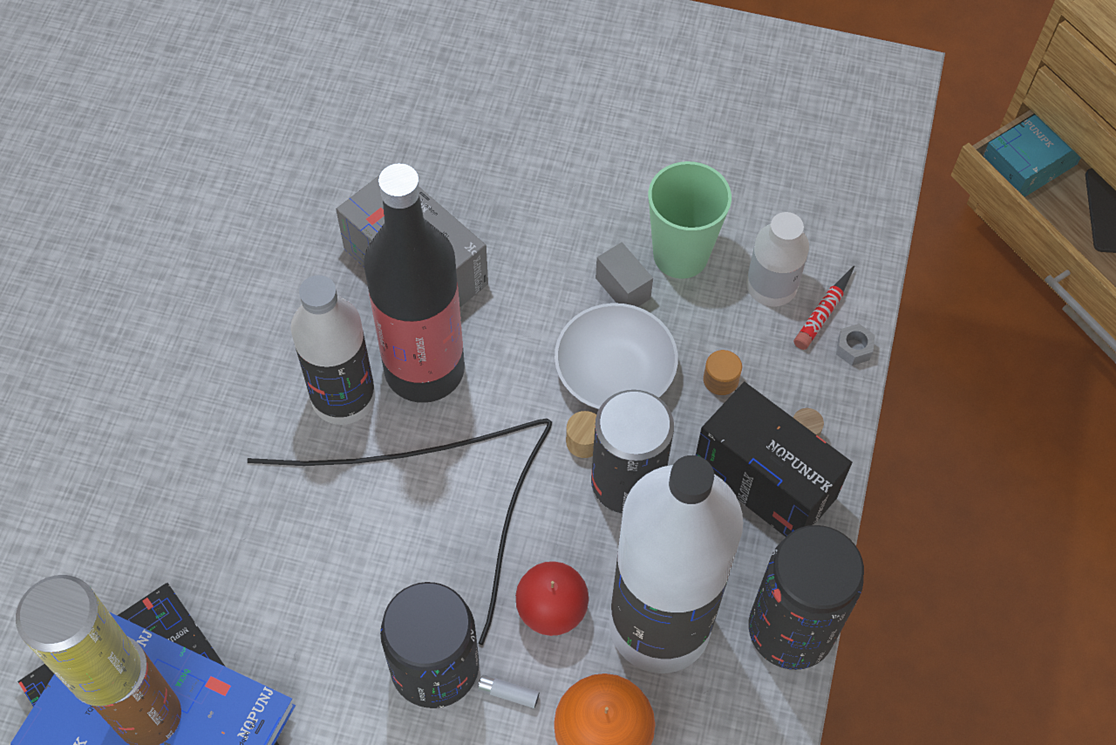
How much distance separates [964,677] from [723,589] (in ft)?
3.43

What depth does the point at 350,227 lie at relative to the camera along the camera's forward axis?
56.48 inches

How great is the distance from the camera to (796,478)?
1.30 m

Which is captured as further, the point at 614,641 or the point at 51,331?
the point at 51,331

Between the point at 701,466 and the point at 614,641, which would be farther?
the point at 614,641

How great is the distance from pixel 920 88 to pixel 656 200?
0.35 m

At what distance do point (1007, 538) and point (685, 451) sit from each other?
967 millimetres

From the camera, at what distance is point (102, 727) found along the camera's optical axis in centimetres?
123.2

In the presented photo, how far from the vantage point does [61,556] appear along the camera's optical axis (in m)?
1.34

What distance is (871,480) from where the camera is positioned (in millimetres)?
2230

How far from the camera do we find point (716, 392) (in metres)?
1.42

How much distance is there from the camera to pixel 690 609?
1158 millimetres

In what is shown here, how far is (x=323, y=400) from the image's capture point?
53.81 inches

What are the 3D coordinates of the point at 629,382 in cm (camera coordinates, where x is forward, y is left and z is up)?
(142.4, -6.6, -0.9)

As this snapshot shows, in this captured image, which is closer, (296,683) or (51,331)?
(296,683)

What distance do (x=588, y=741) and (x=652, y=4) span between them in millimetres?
822

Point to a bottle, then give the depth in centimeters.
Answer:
(332, 353), 128.9 centimeters

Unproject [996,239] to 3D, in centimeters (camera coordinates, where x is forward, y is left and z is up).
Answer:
(243.0, -69.9, 21.2)
